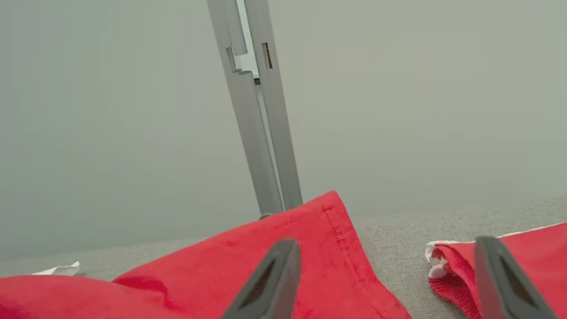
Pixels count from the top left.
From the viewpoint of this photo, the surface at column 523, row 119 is six hundred thirty-nine millimetres away.
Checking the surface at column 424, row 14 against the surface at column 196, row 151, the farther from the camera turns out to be the surface at column 196, row 151.
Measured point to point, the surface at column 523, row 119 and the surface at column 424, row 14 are two hundred twenty-eight millimetres apart.
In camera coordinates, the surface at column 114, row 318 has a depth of two hundred eighty millimetres.
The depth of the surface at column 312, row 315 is two hundred eighty millimetres.
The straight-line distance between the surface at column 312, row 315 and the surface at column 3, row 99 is six hundred twenty-six millimetres.
